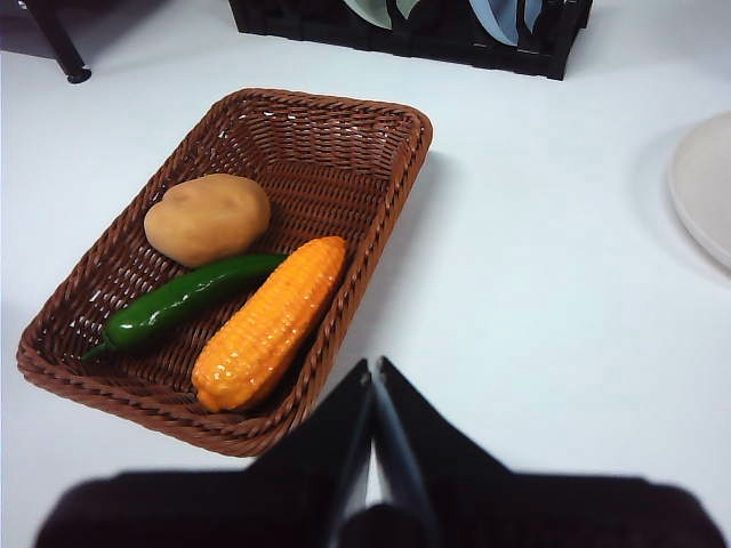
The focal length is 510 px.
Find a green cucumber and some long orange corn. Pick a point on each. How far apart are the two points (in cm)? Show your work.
Green cucumber: pixel (184, 299), depth ≈ 35.0 cm
Long orange corn: pixel (268, 325), depth ≈ 31.3 cm
Offset across the image ≈ 6.6 cm
Depth offset = 35.0 - 31.3 = 3.7 cm
Distance = sqrt(offset across the image^2 + depth offset^2) = sqrt(6.6^2 + 3.7^2) = 7.6 cm
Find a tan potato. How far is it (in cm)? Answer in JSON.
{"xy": [207, 218], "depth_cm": 35.8}
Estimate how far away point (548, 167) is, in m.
0.465
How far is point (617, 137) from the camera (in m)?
0.480
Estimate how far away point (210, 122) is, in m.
0.446
